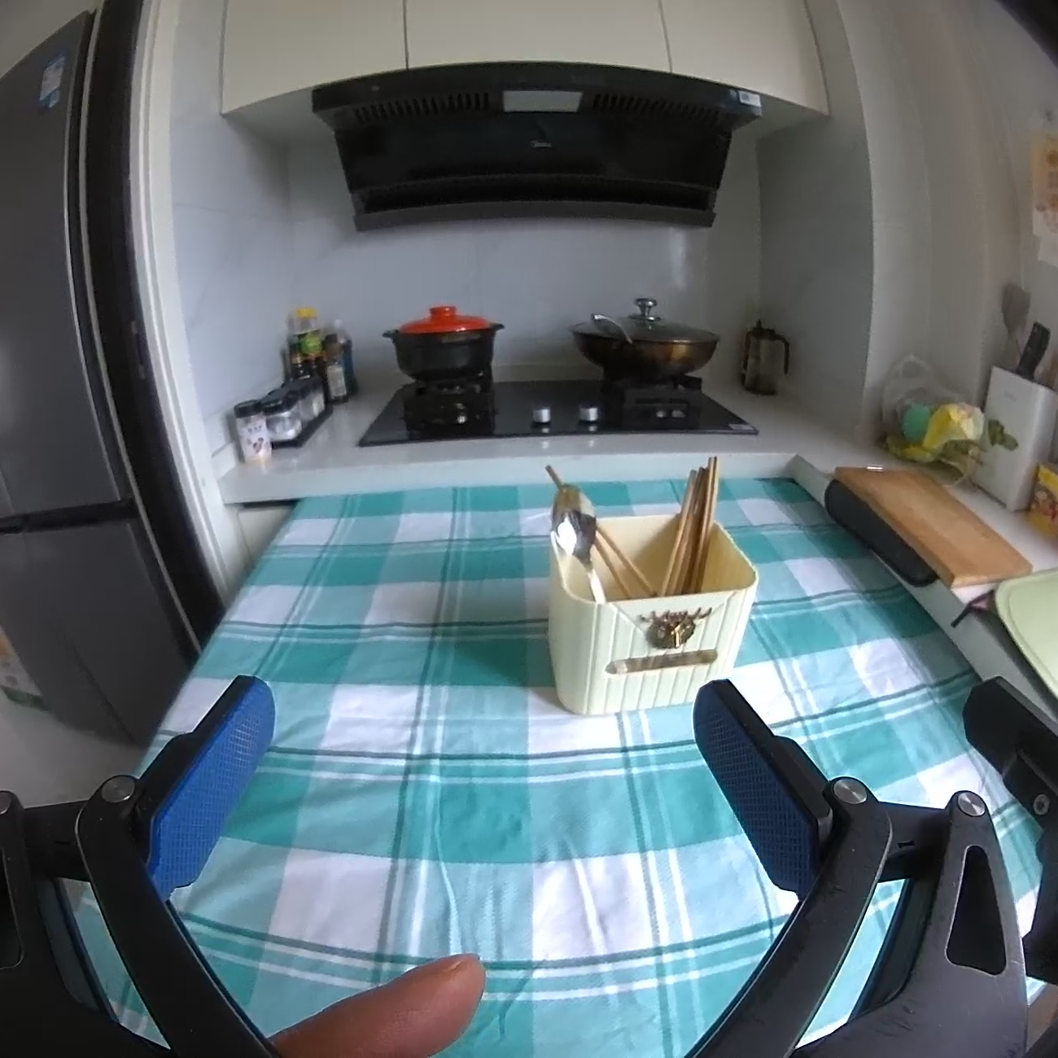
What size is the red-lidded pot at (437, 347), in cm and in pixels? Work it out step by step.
Real size: about 20.1 cm
Edges: (394, 348), (493, 337)
Apparent size = sqrt((493 - 394)^2 + (348 - 337)^2) = 100 px
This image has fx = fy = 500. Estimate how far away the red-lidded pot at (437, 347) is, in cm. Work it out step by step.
Depth = focal length * real size / apparent size = 500 * 20.1 / 100 = 100.5 cm
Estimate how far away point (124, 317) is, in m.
0.590
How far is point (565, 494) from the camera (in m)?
0.427
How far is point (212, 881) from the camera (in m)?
0.270
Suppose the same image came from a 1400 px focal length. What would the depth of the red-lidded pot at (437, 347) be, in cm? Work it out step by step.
Depth = focal length * real size / apparent size = 1400 * 20.1 / 100 = 281.4 cm
